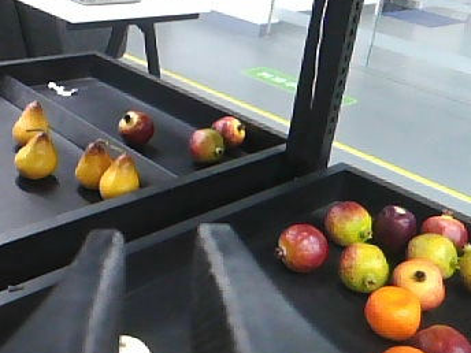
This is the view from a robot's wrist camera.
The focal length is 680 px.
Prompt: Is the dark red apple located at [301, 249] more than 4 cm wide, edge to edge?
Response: yep

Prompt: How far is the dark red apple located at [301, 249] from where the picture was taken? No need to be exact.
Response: 106 cm

